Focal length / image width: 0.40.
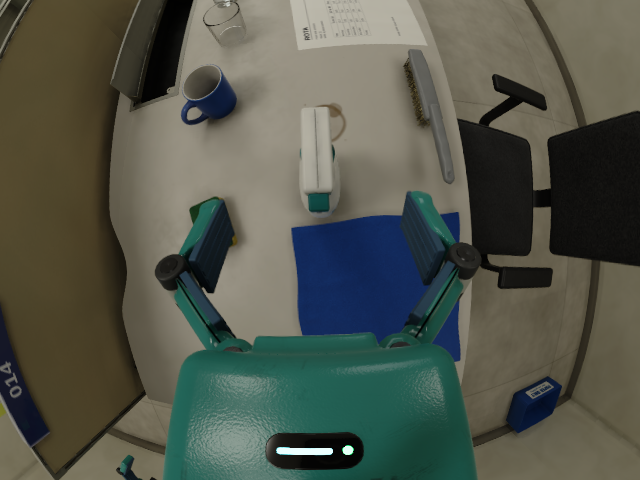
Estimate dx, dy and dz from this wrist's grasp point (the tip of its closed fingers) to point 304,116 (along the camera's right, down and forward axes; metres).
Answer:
(-0.010, -0.084, 0.053)

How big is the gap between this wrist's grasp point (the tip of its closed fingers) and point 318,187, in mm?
56

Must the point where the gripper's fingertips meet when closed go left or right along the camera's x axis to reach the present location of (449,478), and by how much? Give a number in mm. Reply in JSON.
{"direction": "right", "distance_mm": 28}

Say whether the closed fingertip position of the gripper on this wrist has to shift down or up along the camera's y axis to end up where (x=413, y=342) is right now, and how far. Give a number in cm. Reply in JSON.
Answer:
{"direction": "down", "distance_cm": 4.5}

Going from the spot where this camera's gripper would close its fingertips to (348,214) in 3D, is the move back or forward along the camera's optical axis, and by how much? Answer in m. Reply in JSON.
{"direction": "forward", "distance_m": 0.321}

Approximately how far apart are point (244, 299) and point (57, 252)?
426 mm

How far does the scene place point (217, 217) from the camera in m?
0.119

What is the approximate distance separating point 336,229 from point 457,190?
25.5 centimetres

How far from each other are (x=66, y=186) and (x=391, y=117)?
0.702m

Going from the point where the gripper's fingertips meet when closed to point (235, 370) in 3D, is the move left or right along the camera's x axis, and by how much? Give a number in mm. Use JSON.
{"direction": "left", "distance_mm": 17}

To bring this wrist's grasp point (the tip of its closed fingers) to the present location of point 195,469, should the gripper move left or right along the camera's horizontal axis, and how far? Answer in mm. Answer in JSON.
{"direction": "left", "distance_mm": 23}

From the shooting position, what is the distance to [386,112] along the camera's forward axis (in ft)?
1.462

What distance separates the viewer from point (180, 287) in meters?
0.086

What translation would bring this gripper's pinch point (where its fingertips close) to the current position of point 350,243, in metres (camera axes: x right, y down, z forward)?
(0.057, 0.021, 0.320)

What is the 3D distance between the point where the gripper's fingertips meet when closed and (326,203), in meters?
0.057

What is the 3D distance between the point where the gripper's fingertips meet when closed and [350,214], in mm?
328

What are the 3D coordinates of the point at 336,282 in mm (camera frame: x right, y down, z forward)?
(30, 77, 458)

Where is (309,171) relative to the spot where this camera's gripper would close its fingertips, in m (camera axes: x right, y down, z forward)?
(-0.006, -0.036, 0.052)

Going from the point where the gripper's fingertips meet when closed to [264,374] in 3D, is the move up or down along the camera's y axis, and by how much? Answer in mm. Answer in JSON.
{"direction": "down", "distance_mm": 45}

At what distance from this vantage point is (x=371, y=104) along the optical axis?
1.461 feet
